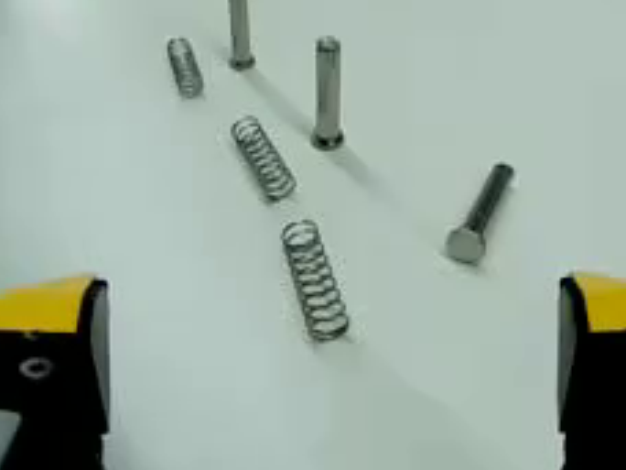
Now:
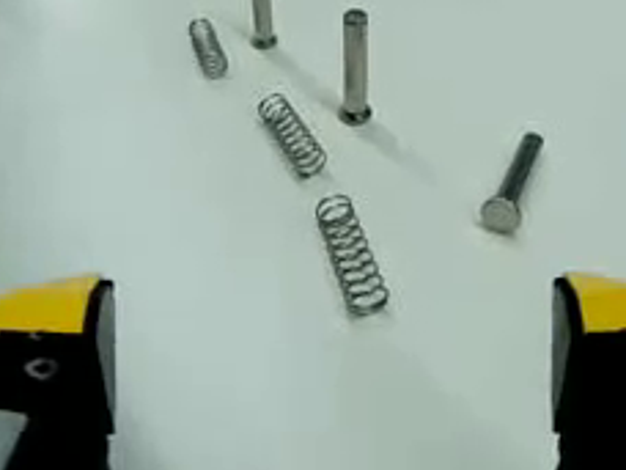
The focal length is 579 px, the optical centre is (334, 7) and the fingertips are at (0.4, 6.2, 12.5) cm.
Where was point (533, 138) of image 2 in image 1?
[503, 169]
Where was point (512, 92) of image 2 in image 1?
[485, 121]
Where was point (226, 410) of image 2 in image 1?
[194, 425]
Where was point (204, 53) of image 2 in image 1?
[181, 72]
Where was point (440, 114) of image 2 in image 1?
[413, 140]
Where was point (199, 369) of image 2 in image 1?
[168, 383]
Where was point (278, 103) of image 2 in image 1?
[251, 125]
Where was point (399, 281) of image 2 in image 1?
[362, 308]
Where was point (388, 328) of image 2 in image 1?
[353, 352]
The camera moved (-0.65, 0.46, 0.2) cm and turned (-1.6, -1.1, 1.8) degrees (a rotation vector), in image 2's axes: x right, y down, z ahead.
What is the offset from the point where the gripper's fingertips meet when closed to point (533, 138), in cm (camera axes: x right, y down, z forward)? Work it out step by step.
Same point in image 1: (503, 169)
Lens distortion: too large to triangulate
Depth ≈ 24.9 cm
Right of the camera ≈ 9.1 cm
Down from the camera ≈ 6.0 cm
From the fingertips = (right, down, depth) - fingertips = (9.1, 6.0, 24.9) - (0.4, 6.2, 12.5) = (8.7, -0.2, 12.4) cm
Between the fingers? no
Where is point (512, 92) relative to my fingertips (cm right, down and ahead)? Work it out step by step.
Same point in image 1: (485, 121)
Lens distortion: too large to triangulate
Depth ≈ 30.7 cm
Right of the camera ≈ 9.8 cm
Down from the camera ≈ 4.7 cm
From the fingertips = (right, down, depth) - fingertips = (9.8, 4.7, 30.7) - (0.4, 6.2, 12.5) = (9.4, -1.5, 18.2) cm
Between the fingers? no
